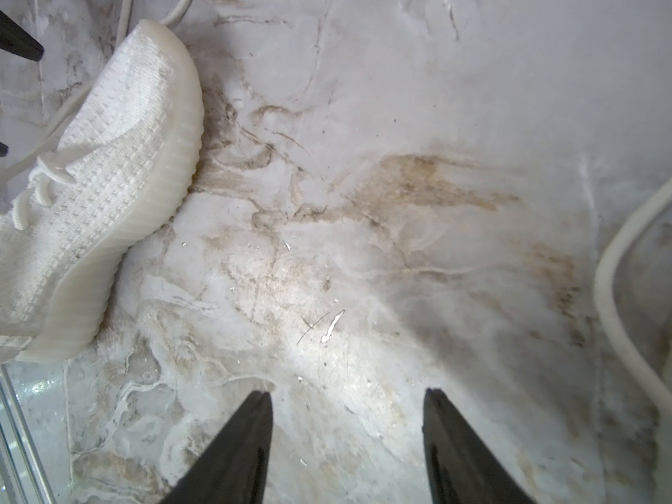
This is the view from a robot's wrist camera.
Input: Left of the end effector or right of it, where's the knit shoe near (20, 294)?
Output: left
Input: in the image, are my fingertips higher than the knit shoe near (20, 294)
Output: no
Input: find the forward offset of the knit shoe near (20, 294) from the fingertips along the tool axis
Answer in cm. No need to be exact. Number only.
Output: 8
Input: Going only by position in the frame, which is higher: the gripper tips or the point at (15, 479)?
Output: the gripper tips
